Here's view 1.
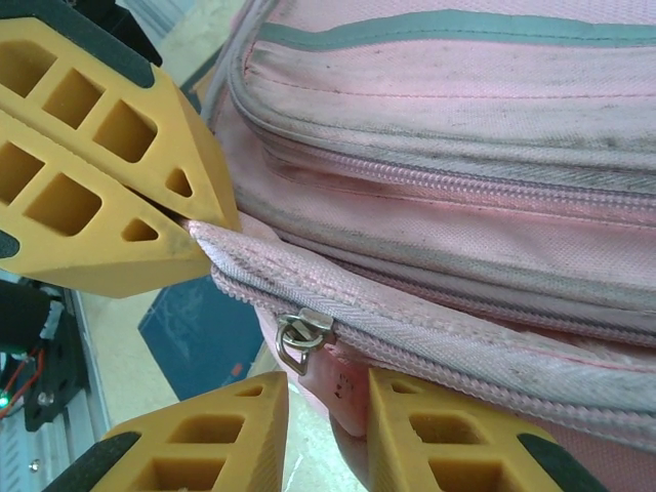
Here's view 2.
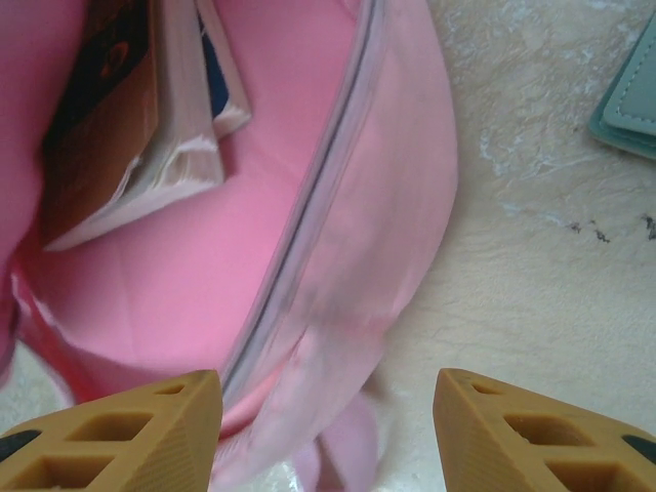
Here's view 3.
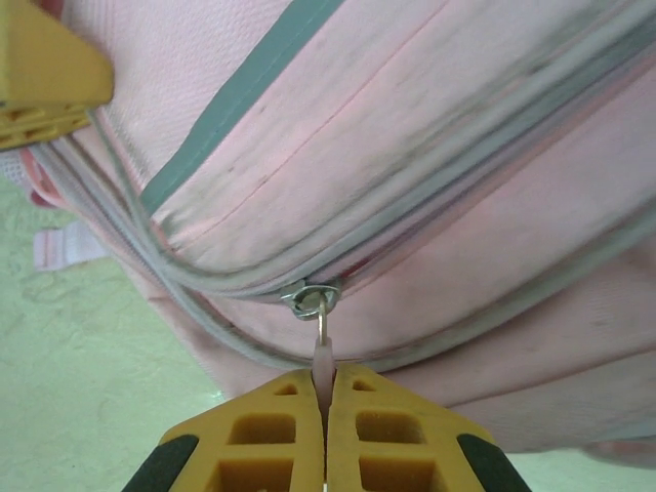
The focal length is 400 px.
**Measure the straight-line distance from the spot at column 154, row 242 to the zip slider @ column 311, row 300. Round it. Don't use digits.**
Two inches.

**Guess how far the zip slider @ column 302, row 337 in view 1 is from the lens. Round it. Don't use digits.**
Three inches.

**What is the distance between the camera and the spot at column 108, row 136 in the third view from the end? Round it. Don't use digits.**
Three inches.

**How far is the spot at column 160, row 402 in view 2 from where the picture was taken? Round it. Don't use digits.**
Three inches.

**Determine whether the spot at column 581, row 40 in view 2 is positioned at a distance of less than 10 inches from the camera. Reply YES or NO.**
YES.

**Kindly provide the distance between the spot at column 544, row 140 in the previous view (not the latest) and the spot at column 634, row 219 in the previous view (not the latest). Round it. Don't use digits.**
Two inches.

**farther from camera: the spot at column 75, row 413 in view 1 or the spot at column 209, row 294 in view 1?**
The spot at column 75, row 413 in view 1.

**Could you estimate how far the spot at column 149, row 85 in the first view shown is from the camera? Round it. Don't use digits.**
Three inches.

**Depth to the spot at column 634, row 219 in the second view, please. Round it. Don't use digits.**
Six inches.

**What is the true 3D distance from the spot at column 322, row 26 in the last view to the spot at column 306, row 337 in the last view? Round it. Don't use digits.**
Three inches.

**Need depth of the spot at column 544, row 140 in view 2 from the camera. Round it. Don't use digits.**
Seven inches.

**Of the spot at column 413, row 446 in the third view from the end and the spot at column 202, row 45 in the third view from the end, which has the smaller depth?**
The spot at column 413, row 446 in the third view from the end.

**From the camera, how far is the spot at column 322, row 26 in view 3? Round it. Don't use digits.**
Four inches.

